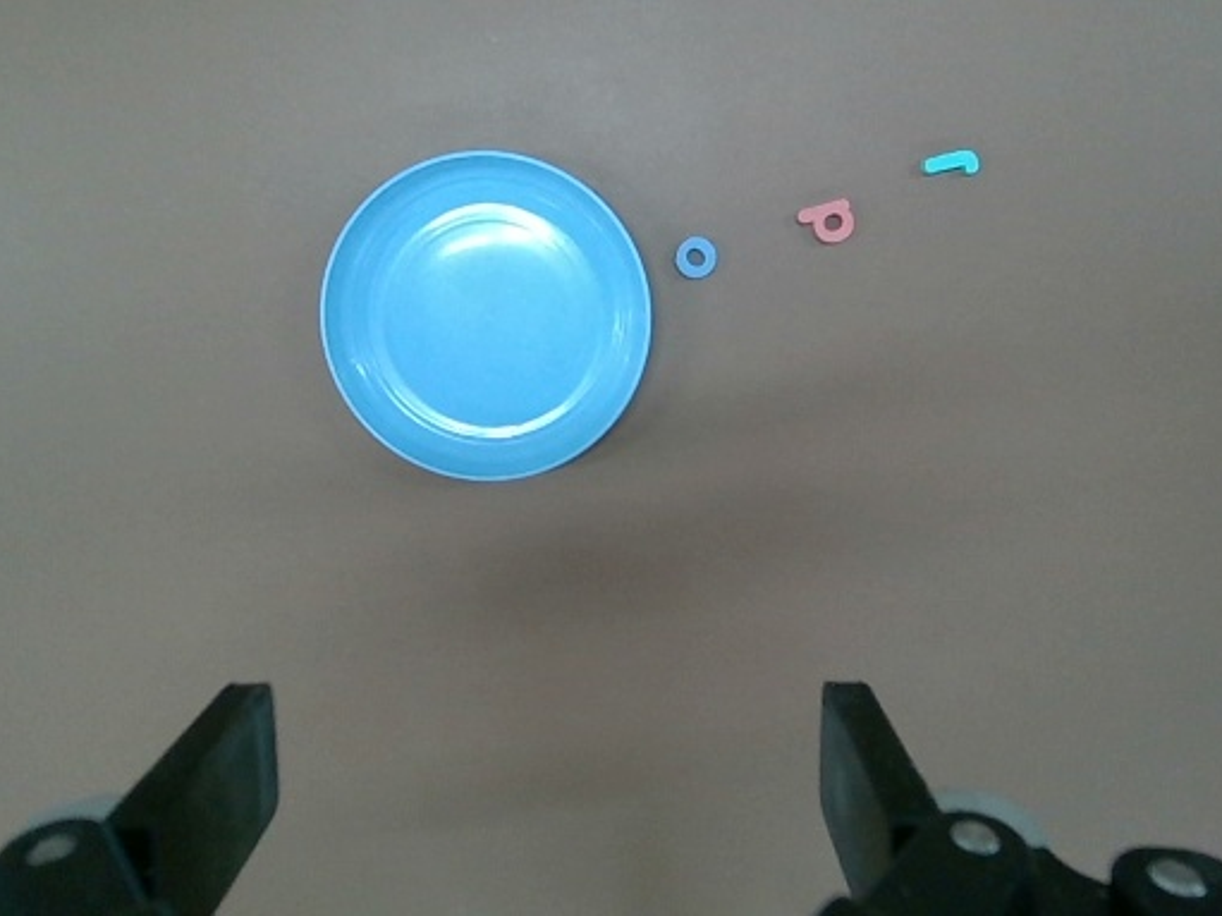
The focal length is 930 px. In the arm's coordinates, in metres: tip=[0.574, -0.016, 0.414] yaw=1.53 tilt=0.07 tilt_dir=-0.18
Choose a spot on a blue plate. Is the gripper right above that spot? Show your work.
Blue plate: at (484, 292)
Where the gripper would land: (600, 350)
Offset right in the image ≈ -0.071 m
Offset up in the image ≈ 0.037 m
Image right, in the arm's axes = (cos(yaw), sin(yaw)) = (cos(1.53), sin(1.53)) = (0.041, 0.999)
Image up, in the arm's axes = (-sin(yaw), cos(yaw)) = (-0.999, 0.041)
Move = offset right × image right + offset up × image up = -0.071 × (0.041, 0.999) + 0.037 × (-0.999, 0.041) = (-0.040, -0.069) m
Goal = tip + move = (0.574, -0.016) + (-0.040, -0.069) = (0.534, -0.085) m
Length of the move = √((-0.040)² + (-0.069)²) = 0.080 m
Lined up (within 0.02 m)? 0.080 ≥ 0.02, so no
